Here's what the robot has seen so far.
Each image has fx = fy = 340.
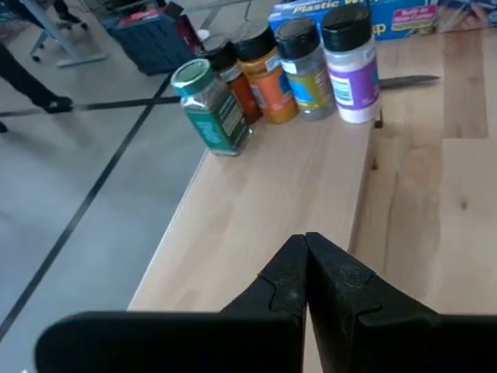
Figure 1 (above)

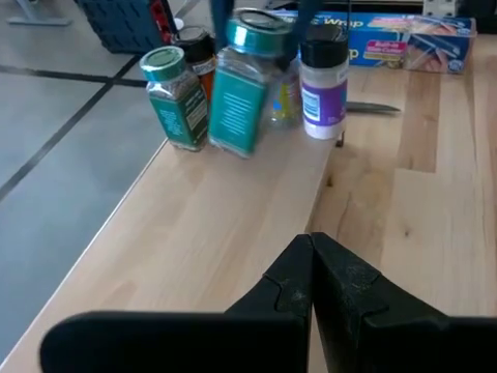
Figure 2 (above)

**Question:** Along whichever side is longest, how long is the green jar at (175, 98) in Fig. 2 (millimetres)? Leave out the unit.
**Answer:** 109

